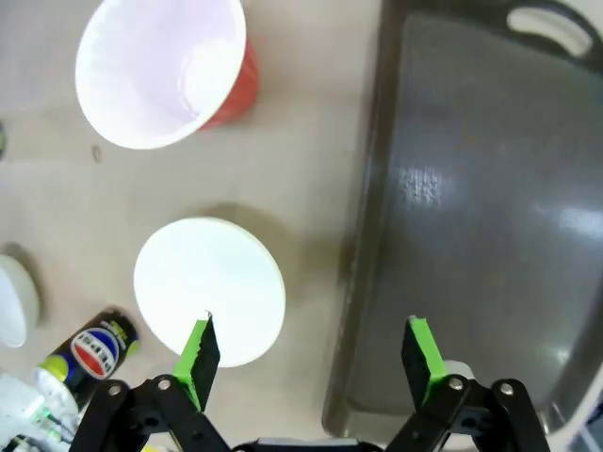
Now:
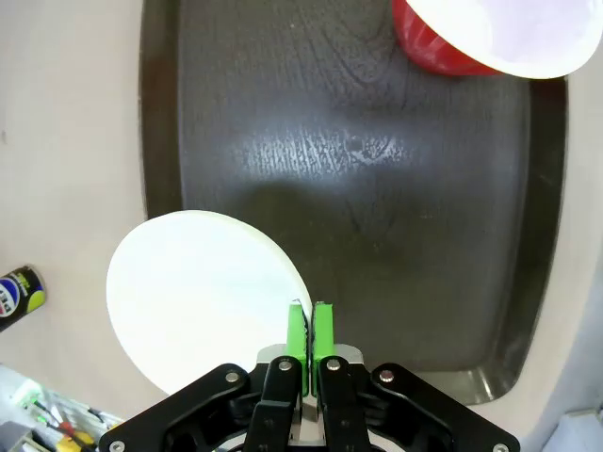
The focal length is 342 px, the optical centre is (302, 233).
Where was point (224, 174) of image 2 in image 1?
[419, 265]
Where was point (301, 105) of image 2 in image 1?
[495, 218]
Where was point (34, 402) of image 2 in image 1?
[47, 415]
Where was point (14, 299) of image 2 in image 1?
[113, 355]
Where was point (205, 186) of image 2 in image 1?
[398, 272]
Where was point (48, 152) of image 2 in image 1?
[182, 192]
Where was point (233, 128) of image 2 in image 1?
[437, 226]
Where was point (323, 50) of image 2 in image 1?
[520, 175]
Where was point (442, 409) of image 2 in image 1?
on the gripper
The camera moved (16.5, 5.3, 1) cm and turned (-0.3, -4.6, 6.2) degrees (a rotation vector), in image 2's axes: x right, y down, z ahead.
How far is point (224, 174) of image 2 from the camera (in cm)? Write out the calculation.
Match in image 1: (419, 265)
Lens distortion: small
Without the rotation = (419, 265) rotated by (0.3, 4.6, -6.2) degrees = (453, 249)
Shift in x = 453 - 224 = 229 px
Pixels from centre = 453 - 302 = 151 px
Depth = (focal length · move right - pixels from centre · move ahead) / shift = (342 · 16.5 - 151 · 1) / 229 = (5643 - 151) / 229 = 5492 / 229 = 24.0 cm
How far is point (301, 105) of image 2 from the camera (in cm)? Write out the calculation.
Match in image 1: (495, 218)
Lens distortion: too large to triangulate
Depth by eye ≈ 21.0 cm
